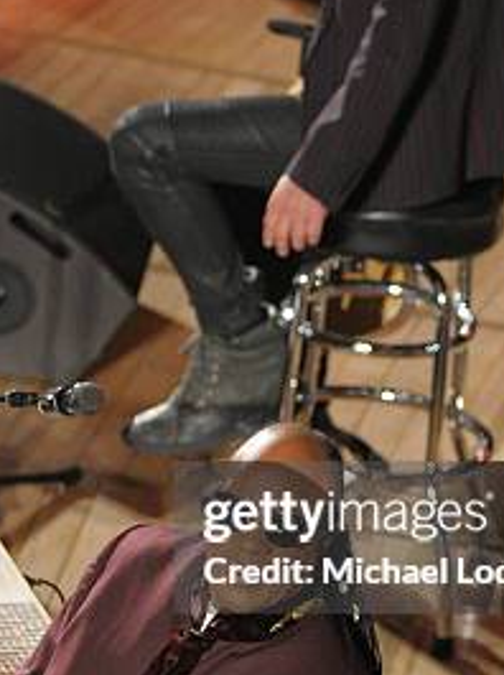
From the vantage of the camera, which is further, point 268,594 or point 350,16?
point 350,16

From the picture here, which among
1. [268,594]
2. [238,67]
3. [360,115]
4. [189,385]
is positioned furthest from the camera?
[238,67]

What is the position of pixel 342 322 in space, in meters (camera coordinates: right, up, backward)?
(0.19, 0.03, -10.92)

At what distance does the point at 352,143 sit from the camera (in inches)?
364

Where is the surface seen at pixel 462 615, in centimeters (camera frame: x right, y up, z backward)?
(40, -53, -1003)

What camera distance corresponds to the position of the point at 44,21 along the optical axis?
1496 cm

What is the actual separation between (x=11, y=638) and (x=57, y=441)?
9.82ft

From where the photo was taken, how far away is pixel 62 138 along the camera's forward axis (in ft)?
38.1

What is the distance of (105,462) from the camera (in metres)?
11.1

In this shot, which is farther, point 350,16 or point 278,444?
point 350,16

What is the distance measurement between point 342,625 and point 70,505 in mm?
4113

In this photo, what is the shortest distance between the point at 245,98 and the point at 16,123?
129 cm

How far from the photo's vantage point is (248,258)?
11.1m

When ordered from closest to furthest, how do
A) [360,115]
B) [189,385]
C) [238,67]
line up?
[360,115] < [189,385] < [238,67]

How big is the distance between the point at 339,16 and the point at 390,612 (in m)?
1.26

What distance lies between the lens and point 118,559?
7042 millimetres

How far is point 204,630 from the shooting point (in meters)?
6.63

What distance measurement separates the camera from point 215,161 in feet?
33.7

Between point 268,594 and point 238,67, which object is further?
point 238,67

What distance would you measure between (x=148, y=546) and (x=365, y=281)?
126 inches

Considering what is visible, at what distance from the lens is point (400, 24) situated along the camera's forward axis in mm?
9121

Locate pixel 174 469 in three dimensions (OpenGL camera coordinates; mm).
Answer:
(-161, -274, -10972)

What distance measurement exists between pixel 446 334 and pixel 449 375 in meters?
0.87
